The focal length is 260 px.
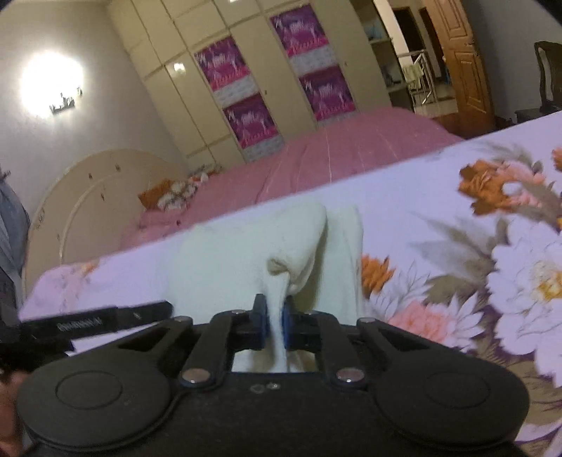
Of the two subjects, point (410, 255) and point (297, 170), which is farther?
point (297, 170)

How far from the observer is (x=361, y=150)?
42.89 inches

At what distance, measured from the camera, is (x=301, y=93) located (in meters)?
1.96

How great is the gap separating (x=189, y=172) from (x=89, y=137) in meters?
1.12

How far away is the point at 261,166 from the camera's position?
1.66m

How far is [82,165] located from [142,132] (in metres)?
0.76

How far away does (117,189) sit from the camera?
1456mm

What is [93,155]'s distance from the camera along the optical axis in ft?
4.23

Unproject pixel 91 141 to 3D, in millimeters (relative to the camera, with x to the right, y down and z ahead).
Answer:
(-1225, -655, 1328)

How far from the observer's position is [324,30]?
5.266 feet

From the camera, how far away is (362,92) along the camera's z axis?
1.92m

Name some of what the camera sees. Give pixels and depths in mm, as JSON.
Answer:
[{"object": "floral sheet", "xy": [474, 246], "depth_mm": 168}, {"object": "headboard", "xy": [91, 197], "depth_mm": 1245}]

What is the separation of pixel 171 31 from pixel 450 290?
8.468ft

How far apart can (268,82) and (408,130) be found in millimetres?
1344

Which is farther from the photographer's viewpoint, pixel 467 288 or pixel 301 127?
pixel 301 127

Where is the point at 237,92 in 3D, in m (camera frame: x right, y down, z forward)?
(-0.332, -1.268, 1.978)

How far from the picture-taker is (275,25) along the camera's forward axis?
160.0 centimetres

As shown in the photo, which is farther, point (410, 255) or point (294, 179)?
point (294, 179)
